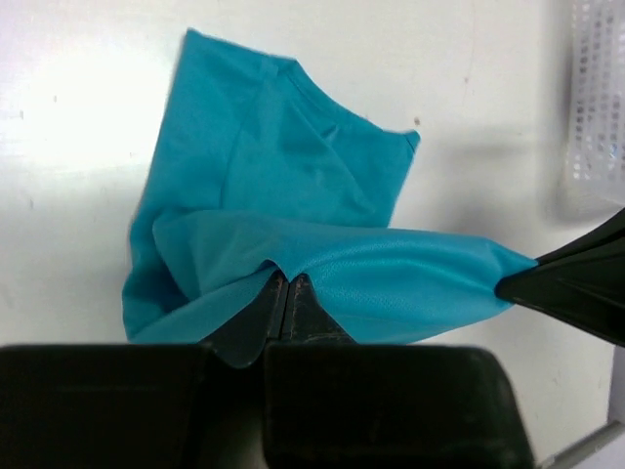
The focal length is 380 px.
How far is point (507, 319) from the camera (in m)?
0.46
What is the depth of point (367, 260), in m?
0.19
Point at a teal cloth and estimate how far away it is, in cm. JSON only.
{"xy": [270, 178], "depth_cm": 30.3}
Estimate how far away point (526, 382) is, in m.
0.50
